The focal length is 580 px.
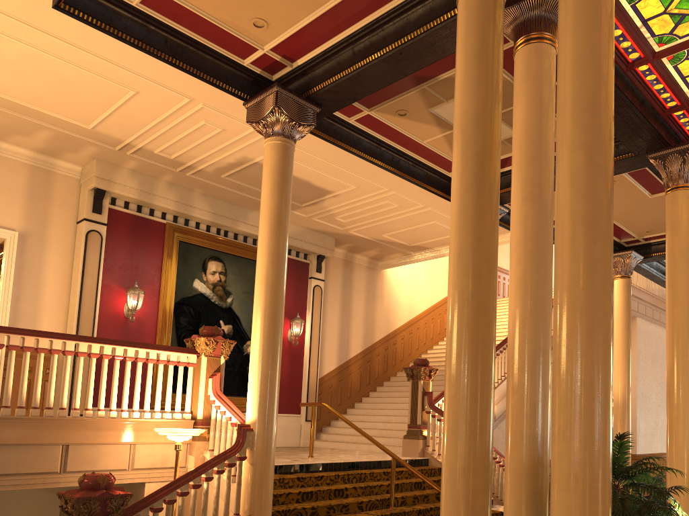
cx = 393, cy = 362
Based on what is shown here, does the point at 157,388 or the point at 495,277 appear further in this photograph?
the point at 157,388

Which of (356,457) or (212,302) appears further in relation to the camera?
(212,302)

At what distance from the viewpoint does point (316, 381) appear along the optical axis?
522 inches

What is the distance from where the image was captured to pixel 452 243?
4166 millimetres

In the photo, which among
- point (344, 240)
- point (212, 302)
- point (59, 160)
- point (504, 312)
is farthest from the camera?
point (504, 312)

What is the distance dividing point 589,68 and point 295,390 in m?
10.2

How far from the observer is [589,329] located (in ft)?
11.2

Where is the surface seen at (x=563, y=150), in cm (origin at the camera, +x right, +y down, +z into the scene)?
(106, -131, 364)

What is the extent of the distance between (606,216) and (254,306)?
4.23 meters

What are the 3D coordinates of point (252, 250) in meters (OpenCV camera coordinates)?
(-2.91, -2.33, 12.19)

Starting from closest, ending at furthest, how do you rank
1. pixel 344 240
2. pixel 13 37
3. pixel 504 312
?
pixel 13 37
pixel 344 240
pixel 504 312

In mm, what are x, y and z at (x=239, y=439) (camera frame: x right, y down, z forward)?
(-1631, 844, 6349)

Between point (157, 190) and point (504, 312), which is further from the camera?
point (504, 312)

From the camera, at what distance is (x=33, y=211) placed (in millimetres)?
9477

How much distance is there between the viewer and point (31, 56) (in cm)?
689

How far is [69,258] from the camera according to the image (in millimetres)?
9851

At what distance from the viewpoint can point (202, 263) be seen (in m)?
11.4

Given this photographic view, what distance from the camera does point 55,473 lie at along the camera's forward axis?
615 centimetres

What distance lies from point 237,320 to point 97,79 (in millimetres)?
5338

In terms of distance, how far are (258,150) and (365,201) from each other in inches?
100

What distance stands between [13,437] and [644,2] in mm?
7394

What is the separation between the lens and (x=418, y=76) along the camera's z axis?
6.87m

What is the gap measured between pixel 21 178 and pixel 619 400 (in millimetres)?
11748
